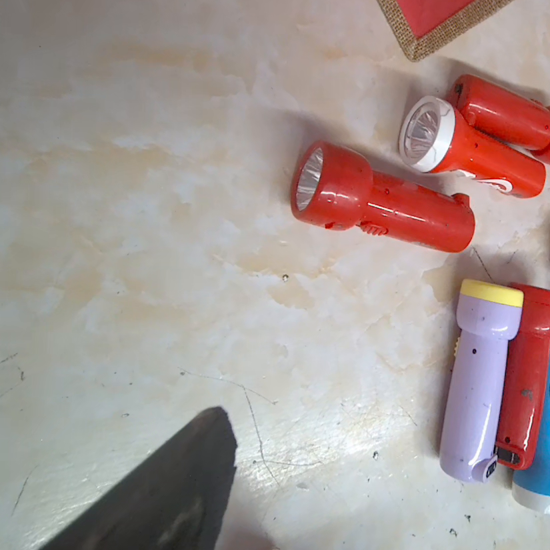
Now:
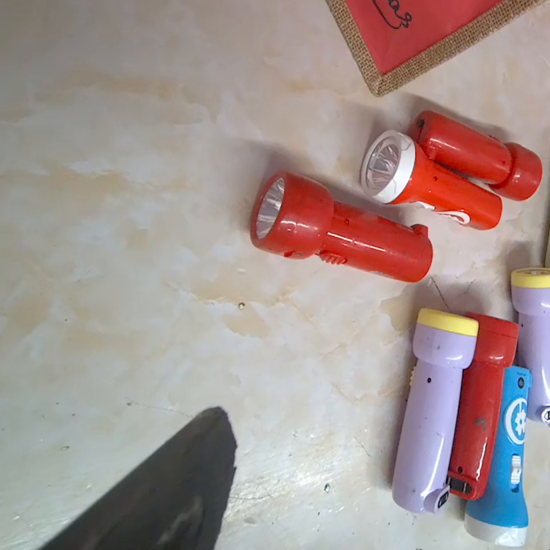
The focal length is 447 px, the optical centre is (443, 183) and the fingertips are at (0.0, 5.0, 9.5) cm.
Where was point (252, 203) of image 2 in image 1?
[291, 174]
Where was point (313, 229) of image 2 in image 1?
[353, 200]
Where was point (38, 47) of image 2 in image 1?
[74, 22]
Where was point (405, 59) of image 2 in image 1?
[441, 20]
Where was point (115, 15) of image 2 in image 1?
out of view
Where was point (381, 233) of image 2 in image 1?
[422, 202]
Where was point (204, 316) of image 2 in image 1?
[249, 288]
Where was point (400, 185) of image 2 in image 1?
[439, 153]
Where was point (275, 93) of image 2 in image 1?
[310, 61]
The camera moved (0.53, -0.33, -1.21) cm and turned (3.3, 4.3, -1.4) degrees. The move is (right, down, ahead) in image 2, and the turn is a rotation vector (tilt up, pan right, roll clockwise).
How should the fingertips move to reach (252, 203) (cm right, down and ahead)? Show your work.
Match in image 1: (291, 174)
Lens distortion: small
With the camera's turn undone = (291, 174) rotated by (-3.3, -4.3, 1.4) degrees = (252, 196)
Shift in y = 196 - 203 = -7 px, too small to triangulate
Depth by eye: about 27.6 cm
Right of the camera = (x - centre x) * depth / focal length = (252 - 443) * 27.6 / 447 = -11.8 cm
Down from the camera = (y - centre y) * depth / focal length = (203 - 183) * 27.6 / 447 = 1.2 cm
Offset = (right, down, depth) - fingertips = (-11.8, 1.2, 27.6) - (0.0, 5.0, 9.5) = (-11.8, -3.8, 18.1) cm
Is that point where the fingertips would close? no
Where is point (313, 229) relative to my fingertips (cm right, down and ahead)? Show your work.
Match in image 1: (353, 200)
Lens distortion: small
With the camera's turn undone = (353, 200) rotated by (-3.3, -4.3, 1.4) degrees = (316, 224)
Shift in y = 224 - 229 = -5 px, too small to triangulate
Depth by eye: about 25.5 cm
Right of the camera = (x - centre x) * depth / focal length = (313 - 443) * 25.5 / 447 = -7.4 cm
Down from the camera = (y - centre y) * depth / focal length = (229 - 183) * 25.5 / 447 = 2.6 cm
Offset = (right, down, depth) - fingertips = (-7.4, 2.6, 25.5) - (0.0, 5.0, 9.5) = (-7.4, -2.4, 16.0) cm
Is that point where the fingertips would close? no
